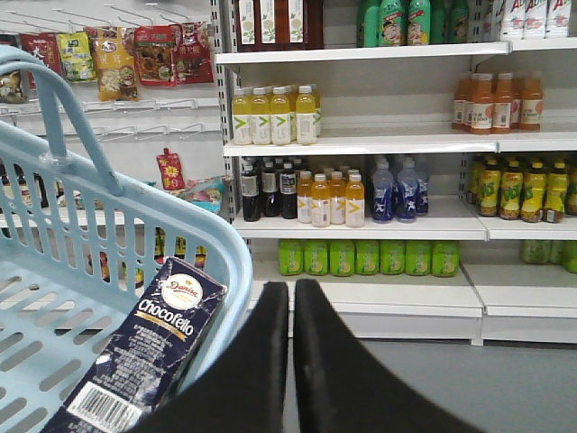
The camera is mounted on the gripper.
Looking at the point at <400, 347> and the point at <87, 345>, the camera sits closer to the point at <87, 345>.
The segment joining the point at <383, 127> and the point at <87, 345> has a length of one hundred forty-six centimetres.
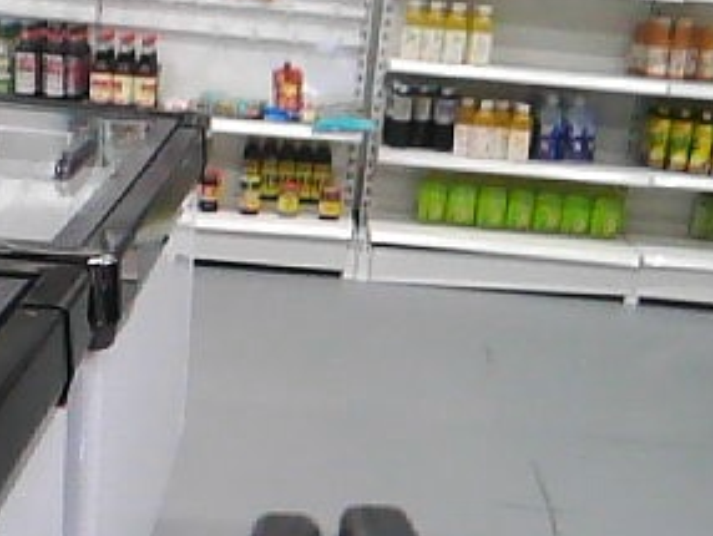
Looking at the point at <589, 235> and the point at <639, 430>, the camera sits closer to the point at <639, 430>.
The segment joining the point at <604, 268> and the point at <150, 390> has a length of two hundred sixty-eight centimetres.
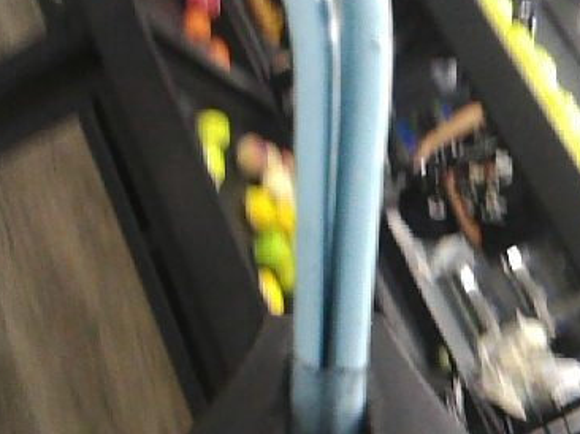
Looking at the point at <208, 315> and the point at <102, 342>, the camera sits closer to the point at <208, 315>.
The segment joining the point at <78, 271> and the point at <84, 118> has a length of twenty-eight centimetres.
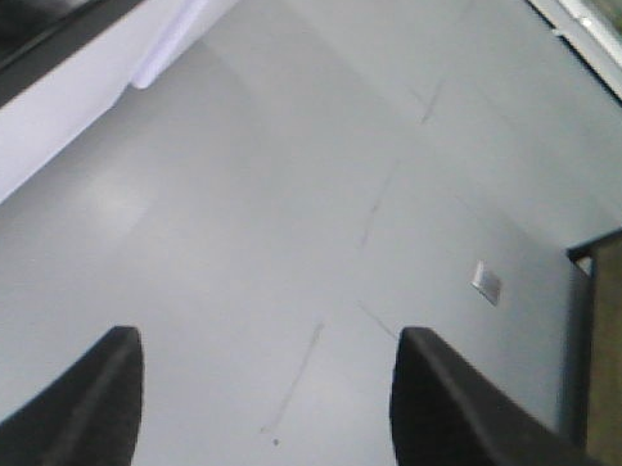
Looking at the point at <219, 453> and the point at <329, 53>, the camera sits closer to the point at <219, 453>.
The segment joining the point at <545, 316> and the point at <59, 209> has a length of one hundred sixty-four centimetres.
